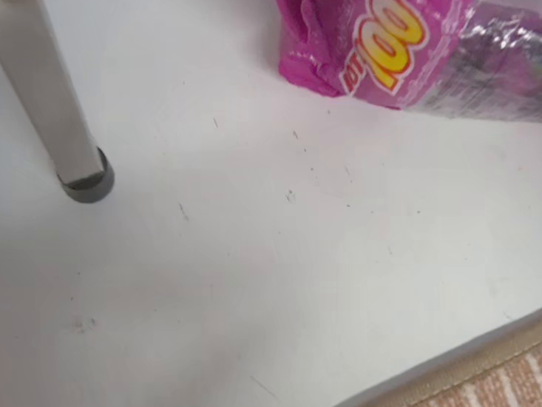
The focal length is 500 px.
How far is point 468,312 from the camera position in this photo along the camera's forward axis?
7.21 inches

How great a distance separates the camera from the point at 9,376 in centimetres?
14.6

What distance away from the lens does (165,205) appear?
168mm

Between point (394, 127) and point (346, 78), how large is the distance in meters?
0.031

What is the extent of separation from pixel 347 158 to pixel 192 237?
0.064m

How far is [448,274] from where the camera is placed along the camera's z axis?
0.185 metres

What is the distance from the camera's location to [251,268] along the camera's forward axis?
0.169 m

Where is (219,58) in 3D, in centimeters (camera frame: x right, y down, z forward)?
(-2.0, -5.0, 18.4)

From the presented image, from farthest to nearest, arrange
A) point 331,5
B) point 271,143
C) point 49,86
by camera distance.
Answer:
point 271,143 > point 331,5 > point 49,86

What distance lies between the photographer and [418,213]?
0.188 meters

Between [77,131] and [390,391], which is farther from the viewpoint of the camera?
[390,391]

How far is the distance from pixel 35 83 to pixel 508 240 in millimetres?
170

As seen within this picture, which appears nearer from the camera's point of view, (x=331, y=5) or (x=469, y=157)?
(x=331, y=5)

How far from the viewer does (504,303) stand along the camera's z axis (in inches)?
7.36

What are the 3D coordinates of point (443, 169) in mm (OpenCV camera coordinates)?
(65, -12, 194)

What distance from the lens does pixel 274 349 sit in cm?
16.5

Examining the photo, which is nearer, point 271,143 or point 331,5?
point 331,5

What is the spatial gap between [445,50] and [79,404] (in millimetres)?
150

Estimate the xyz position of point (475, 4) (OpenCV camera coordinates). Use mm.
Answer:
(59, -54, 147)

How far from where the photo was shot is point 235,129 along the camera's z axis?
0.179m

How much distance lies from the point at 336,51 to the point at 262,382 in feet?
0.347

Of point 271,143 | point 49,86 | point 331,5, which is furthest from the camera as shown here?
point 271,143

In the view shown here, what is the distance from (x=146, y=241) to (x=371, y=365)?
0.085 meters
